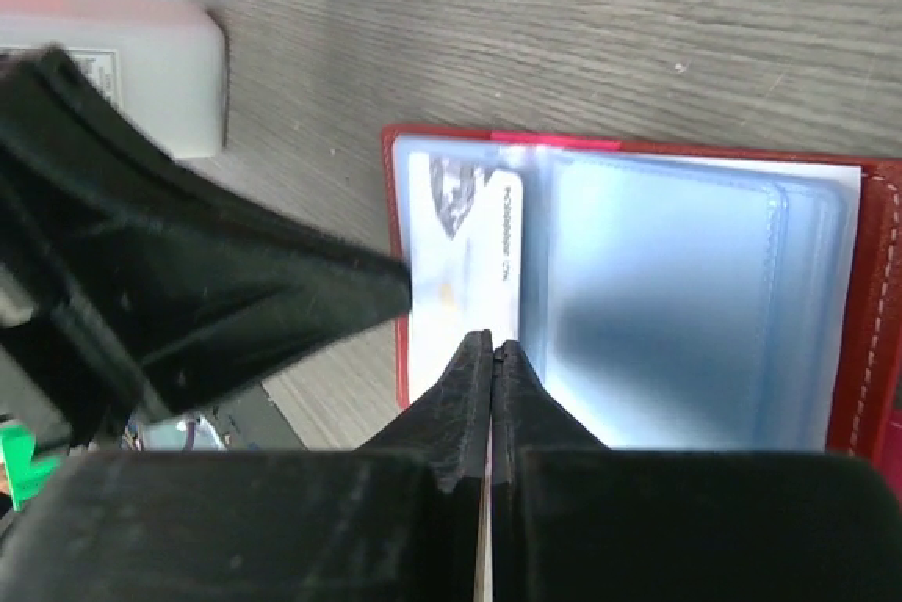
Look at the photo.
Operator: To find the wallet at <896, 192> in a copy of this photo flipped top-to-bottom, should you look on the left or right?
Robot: right
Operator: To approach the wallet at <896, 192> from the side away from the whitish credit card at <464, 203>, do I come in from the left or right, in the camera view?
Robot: right
